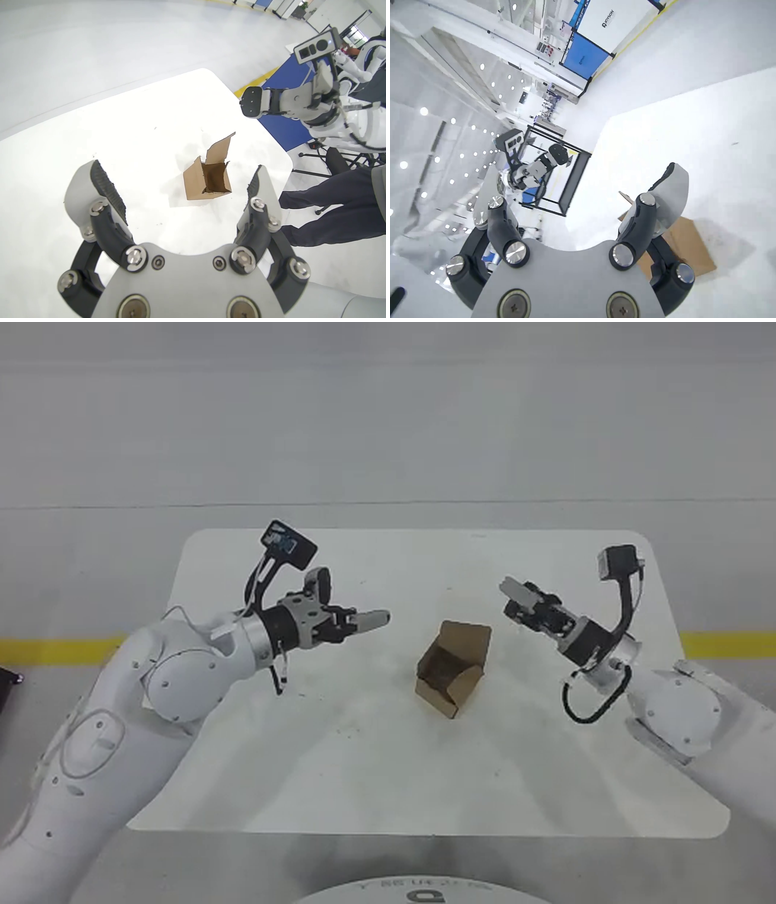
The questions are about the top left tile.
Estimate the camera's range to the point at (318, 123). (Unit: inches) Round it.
10 inches.
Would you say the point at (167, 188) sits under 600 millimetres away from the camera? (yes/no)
Yes.
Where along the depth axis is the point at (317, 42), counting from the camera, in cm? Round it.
21 centimetres.
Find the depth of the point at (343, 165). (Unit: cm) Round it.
139 centimetres.
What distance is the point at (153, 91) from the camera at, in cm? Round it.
48 centimetres.
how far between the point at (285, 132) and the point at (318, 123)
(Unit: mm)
1195 millimetres.
